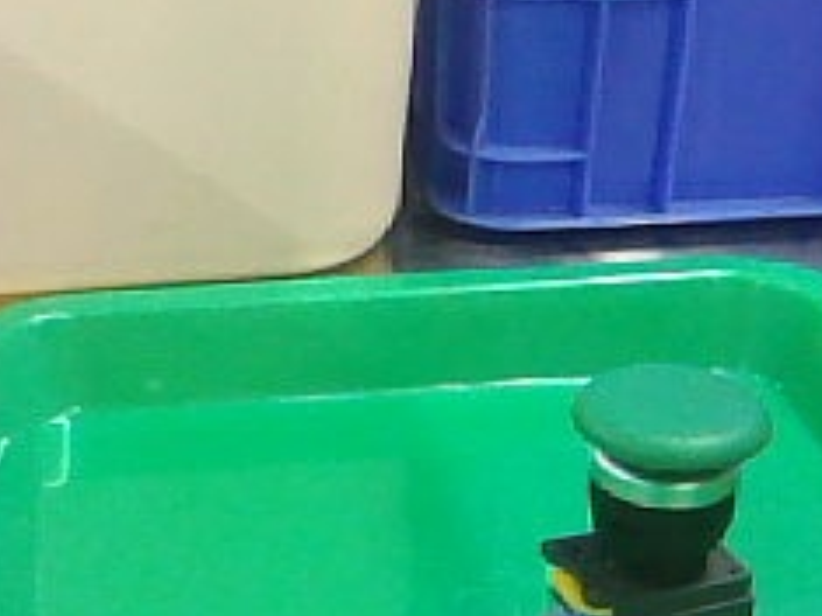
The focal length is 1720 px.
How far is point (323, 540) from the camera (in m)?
0.443
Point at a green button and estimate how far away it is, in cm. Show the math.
Position in the image: (659, 418)
Edges: (575, 421), (767, 421)
Size in the image = 767 − 575 = 192 px
Real size ≈ 3.6 cm
Distance = focal length × real size ÷ size in the image = 1720 × 3.6 ÷ 192 = 32.2 cm
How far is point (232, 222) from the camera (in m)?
0.565
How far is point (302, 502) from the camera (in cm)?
45.8
